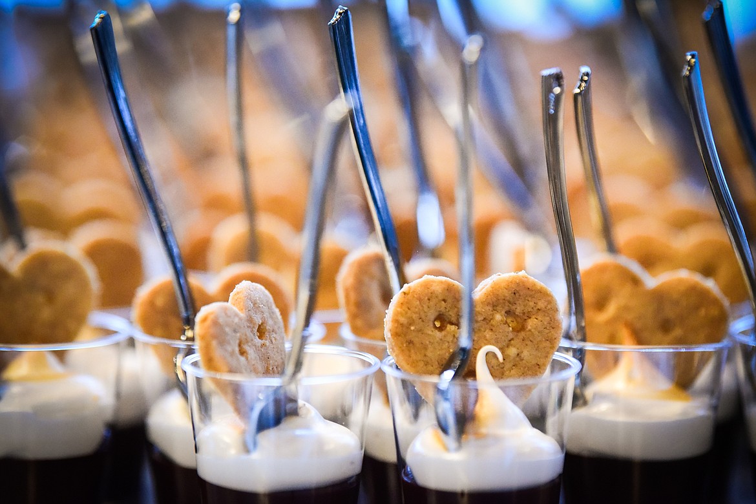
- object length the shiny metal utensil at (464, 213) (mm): 102
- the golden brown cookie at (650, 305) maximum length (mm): 44
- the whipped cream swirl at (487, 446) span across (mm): 36
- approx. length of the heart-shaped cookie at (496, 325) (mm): 45
